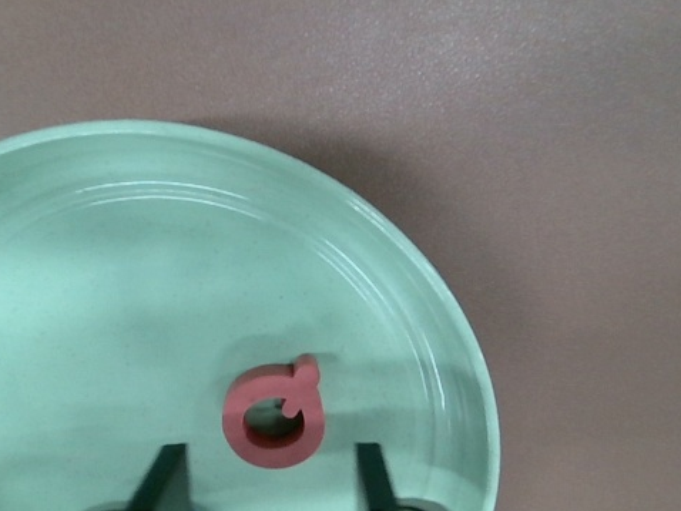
width across the pinkish red letter - 0.031 m
distance from camera to the pale green plate - 0.165 m
viewer distance to the pinkish red letter - 0.175 m
